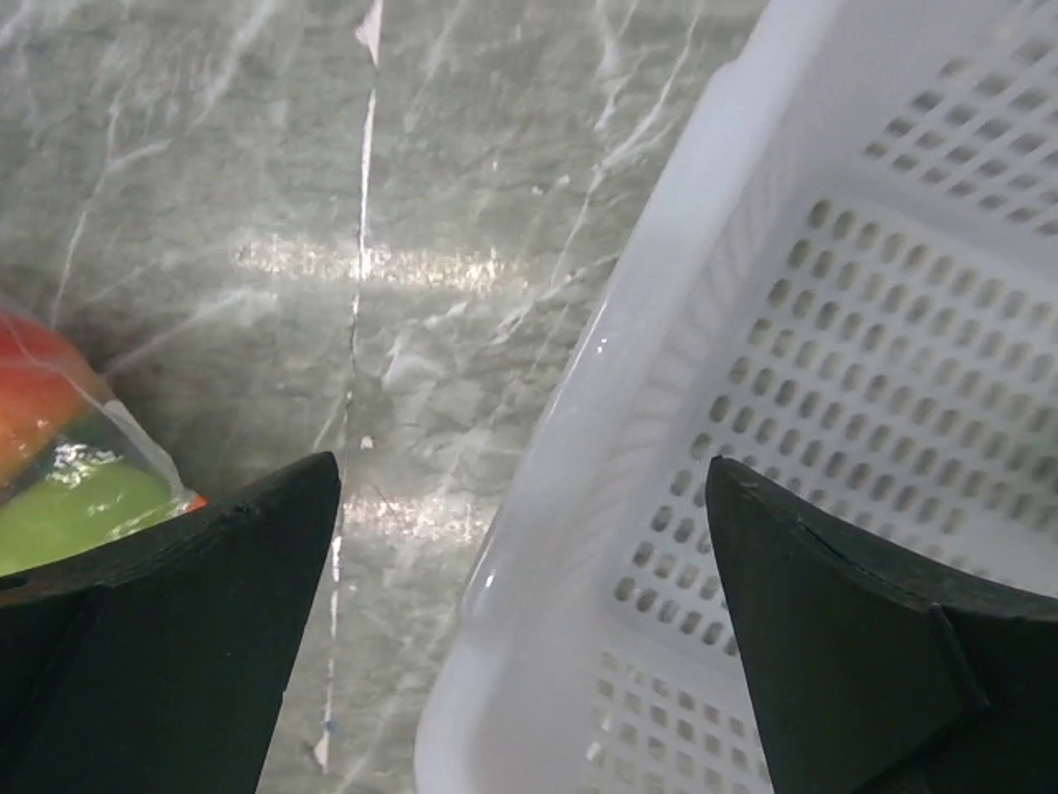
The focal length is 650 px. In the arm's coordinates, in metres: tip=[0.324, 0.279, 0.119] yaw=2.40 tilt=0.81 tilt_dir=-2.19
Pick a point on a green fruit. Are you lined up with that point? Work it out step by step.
Green fruit: pixel (90, 505)
Spot straight below the gripper: (521, 471)
Error right in the picture ≈ -0.162 m
Error up in the picture ≈ -0.026 m
Picture right, in the arm's axes = (cos(yaw), sin(yaw)) = (cos(2.40), sin(2.40)) = (-0.737, 0.675)
Picture up, in the arm's axes = (-sin(yaw), cos(yaw)) = (-0.675, -0.737)
Move = error right × picture right + error up × picture up = -0.162 × (-0.737, 0.675) + (-0.026) × (-0.675, -0.737) = (0.137, -0.090) m
New position = tip + move = (0.324, 0.279) + (0.137, -0.090) = (0.461, 0.189) m
Distance to move = √(0.137² + (-0.090)²) = 0.164 m
Lined up (within 0.02 m)? 0.164 ≥ 0.02, so no
